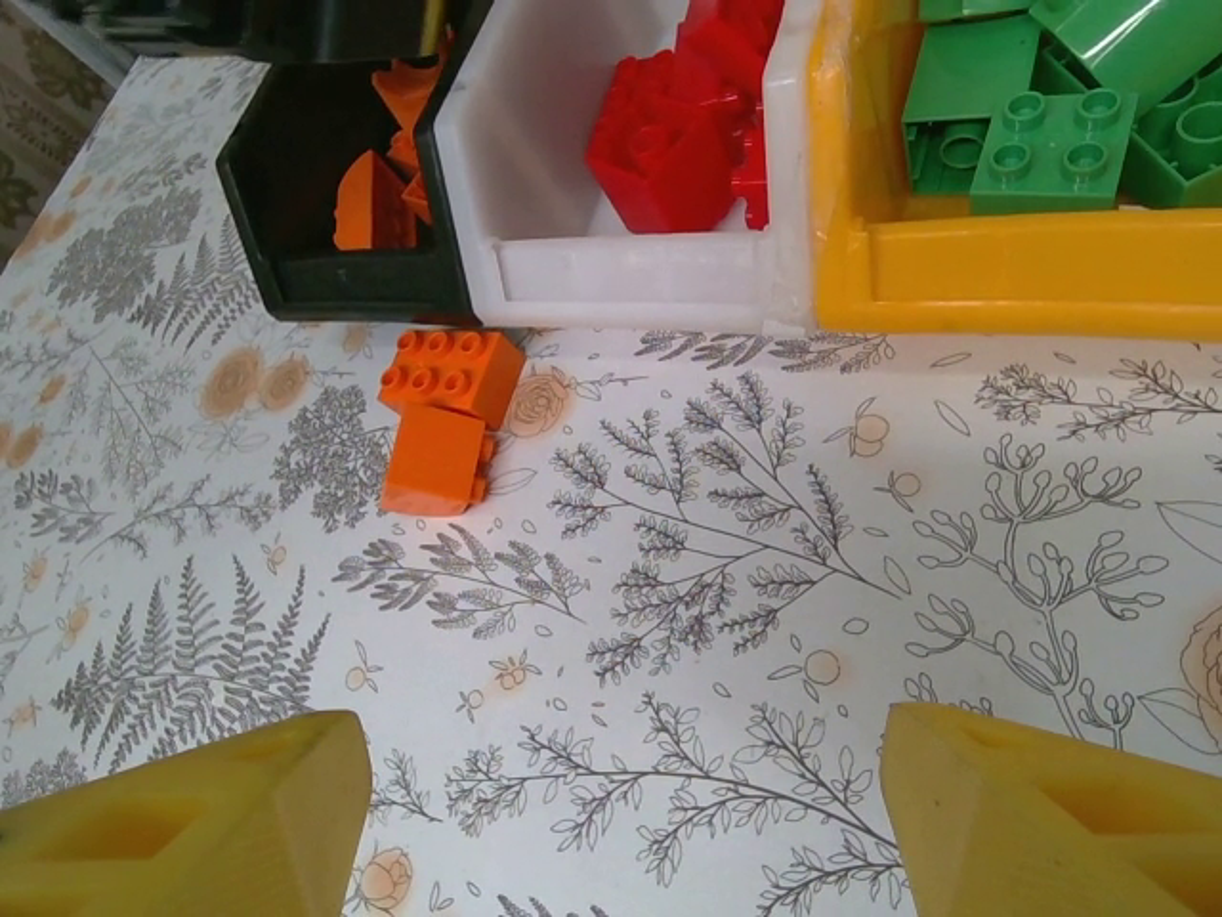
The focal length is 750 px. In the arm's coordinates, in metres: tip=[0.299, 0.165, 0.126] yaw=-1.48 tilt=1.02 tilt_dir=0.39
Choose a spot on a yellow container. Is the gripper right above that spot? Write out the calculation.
Yellow container: pixel (905, 262)
Where the gripper would land: (822, 805)
Gap right in the picture ≈ 0.049 m
Gap up in the picture ≈ 0.118 m
Picture right, in the arm's axes = (cos(yaw), sin(yaw)) = (cos(-1.48), sin(-1.48)) = (0.091, -0.996)
Picture up, in the arm's axes = (-sin(yaw), cos(yaw)) = (0.996, 0.091)
Move = gap right × picture right + gap up × picture up = 0.049 × (0.091, -0.996) + 0.118 × (0.996, 0.091) = (0.122, -0.038) m
Target = tip + move = (0.299, 0.165) + (0.122, -0.038) = (0.421, 0.127) m
Distance to move = √(0.122² + (-0.038)²) = 0.128 m
Lined up (within 0.02 m)? 0.128 ≥ 0.02, so no
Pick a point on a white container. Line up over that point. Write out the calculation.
White container: pixel (554, 258)
Where the gripper would land: (822, 805)
Gap right in the picture ≈ -0.051 m
Gap up in the picture ≈ 0.158 m
Picture right, in the arm's axes = (cos(yaw), sin(yaw)) = (cos(-1.48), sin(-1.48)) = (0.091, -0.996)
Picture up, in the arm's axes = (-sin(yaw), cos(yaw)) = (0.996, 0.091)
Move = gap right × picture right + gap up × picture up = -0.051 × (0.091, -0.996) + 0.158 × (0.996, 0.091) = (0.153, 0.065) m
Target = tip + move = (0.299, 0.165) + (0.153, 0.065) = (0.452, 0.230) m
Distance to move = √(0.153² + 0.065²) = 0.166 m
Lined up before the move (within 0.02 m)? 0.166 ≥ 0.02, so no
